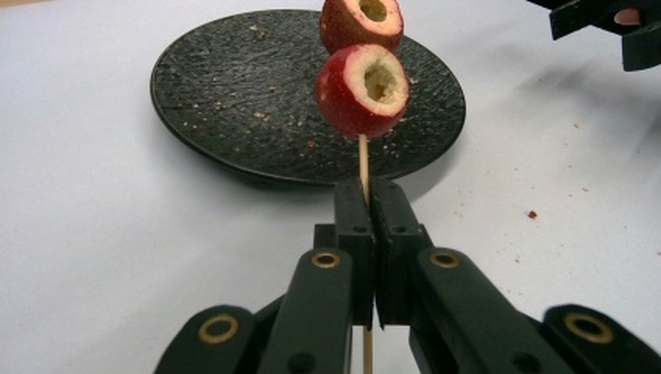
Query: What is the distance between the camera and pixel (120,271)? Give it in m. Reply in plain English.
Result: The distance between the lens and pixel (120,271) is 0.149 m.
Query: Distance of pixel (16,131) from the lens? Give it in m. Reply in plain English.
Result: The range from the camera to pixel (16,131) is 0.198 m.
Query: Where along the depth axis is pixel (580,74), counting from the camera? Give it in m. Reply in plain English.
Result: The distance from the camera to pixel (580,74) comes out to 0.328 m.
Query: Estimate, in the real 3D scene, the distance from pixel (474,106) to pixel (434,312). Give it in m. Reply in plain English.
Result: distance from pixel (474,106) to pixel (434,312) is roughly 0.246 m
Query: From the camera, how far is pixel (325,142)? Give it in m. Reply in plain English.
Result: From the lens, pixel (325,142) is about 0.205 m away.
Query: pixel (332,86) vs pixel (434,312), which is further away
Reply in plain English.
Result: Measured from the camera, the farther of pixel (332,86) and pixel (434,312) is pixel (332,86).
Query: How far off is pixel (474,106) from whoever took this picture? Give it in m. Reply in plain English.
Result: Pixel (474,106) has a depth from the camera of 0.271 m.
